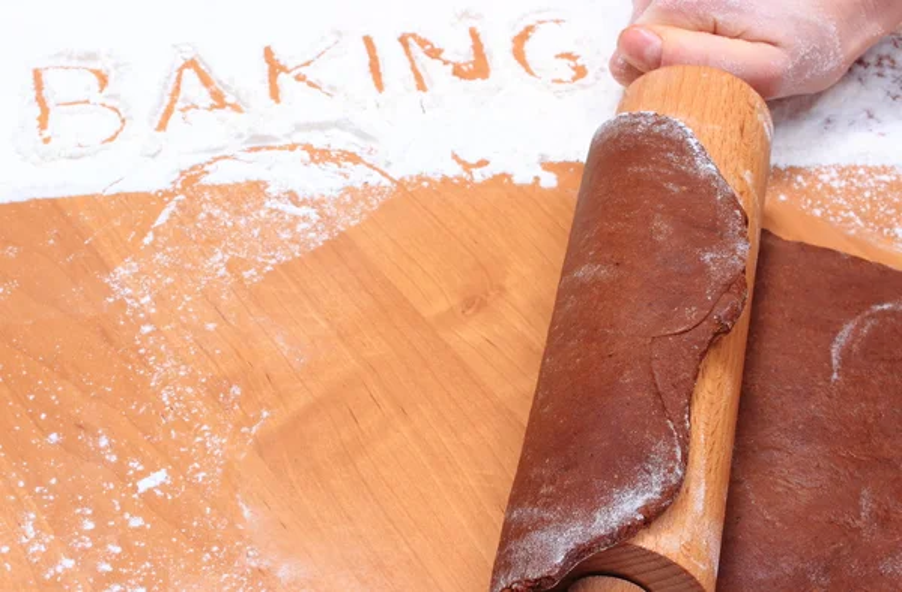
[request] For this image, determine the depth of the wooden rolling pin at (723, 364).
A: 59.6 cm B: 598.4 cm C: 128.5 cm D: 277.3 cm
[reply] A
[request] How far from the camera would you say point (39, 262) is?
A: 71.5 cm B: 111.0 cm C: 46.0 cm D: 29.6 cm
[reply] A
[request] Based on this photo, what's the distance between the wooden rolling pin at (723, 364) and point (206, 445)?
A: 10.1 cm B: 22.2 cm C: 4.6 cm
[reply] B
[request] Give me the range from the camera to point (381, 212).
A: 73.4 cm B: 125.1 cm C: 43.0 cm D: 213.5 cm
[reply] A
